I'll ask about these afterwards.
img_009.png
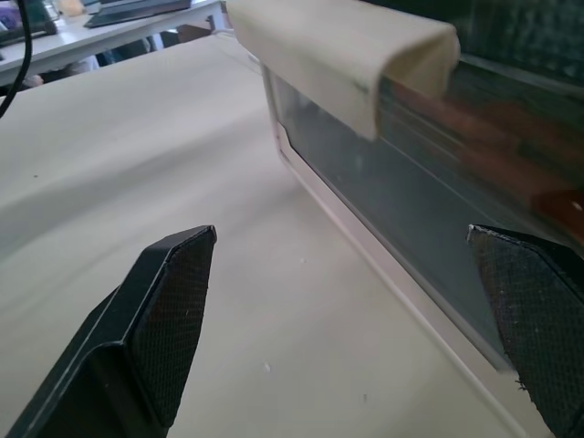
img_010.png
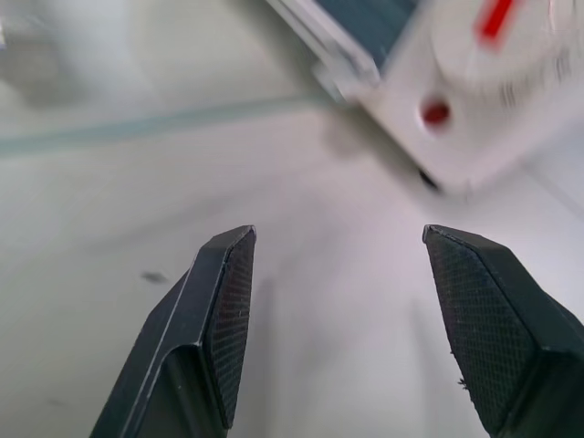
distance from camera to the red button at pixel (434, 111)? About 141 millimetres
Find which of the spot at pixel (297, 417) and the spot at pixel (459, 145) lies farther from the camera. The spot at pixel (459, 145)
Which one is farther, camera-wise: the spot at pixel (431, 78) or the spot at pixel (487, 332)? The spot at pixel (431, 78)
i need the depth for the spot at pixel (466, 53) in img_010 About 126 millimetres
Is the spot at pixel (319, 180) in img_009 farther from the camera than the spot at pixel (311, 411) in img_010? Yes
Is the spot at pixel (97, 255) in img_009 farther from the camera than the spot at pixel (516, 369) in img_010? Yes
